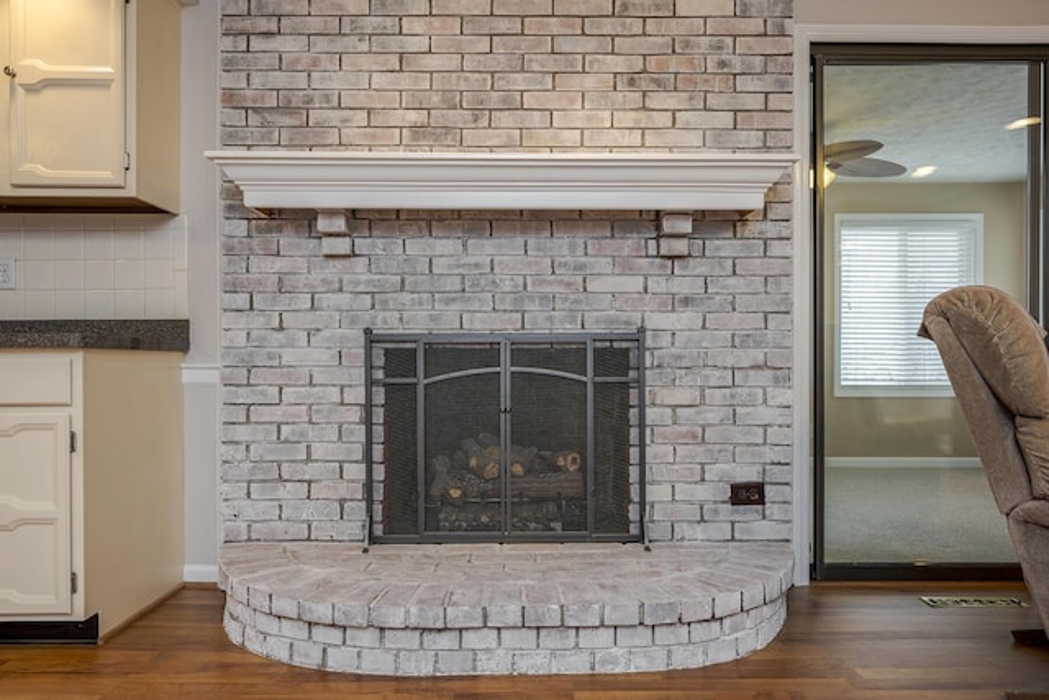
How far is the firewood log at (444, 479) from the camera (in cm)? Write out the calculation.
Endpoints: (446, 455), (446, 502)
Real size: about 15.5 cm
Apparent size = 502 - 455 = 47 px
Focal length: about 800 px
Depth = focal length * real size / apparent size = 800 * 15.5 / 47 = 263.8 cm
